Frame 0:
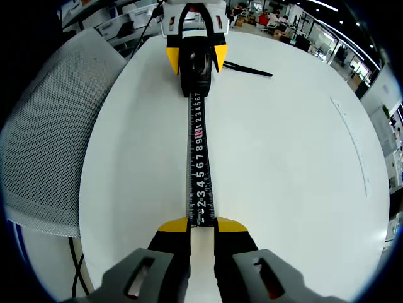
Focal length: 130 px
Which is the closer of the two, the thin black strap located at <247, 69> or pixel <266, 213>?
pixel <266, 213>

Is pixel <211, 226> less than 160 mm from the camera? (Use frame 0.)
yes

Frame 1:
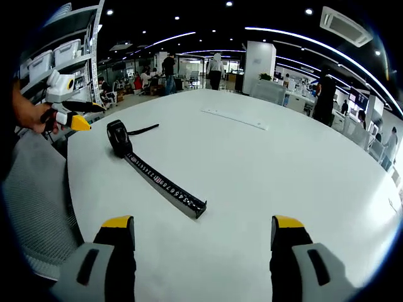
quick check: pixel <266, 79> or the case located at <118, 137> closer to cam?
the case located at <118, 137>

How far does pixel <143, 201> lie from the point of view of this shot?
around 202 mm

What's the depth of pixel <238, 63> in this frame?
around 4747 mm

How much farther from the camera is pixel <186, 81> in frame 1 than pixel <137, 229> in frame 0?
4774 mm

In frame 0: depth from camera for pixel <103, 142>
around 160 mm

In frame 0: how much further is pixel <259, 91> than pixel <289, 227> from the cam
around 82 mm

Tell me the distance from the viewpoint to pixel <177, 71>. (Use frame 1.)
around 5025 mm

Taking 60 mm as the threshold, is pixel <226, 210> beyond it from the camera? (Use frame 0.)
yes

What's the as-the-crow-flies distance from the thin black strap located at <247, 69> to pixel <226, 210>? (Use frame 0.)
around 258 mm

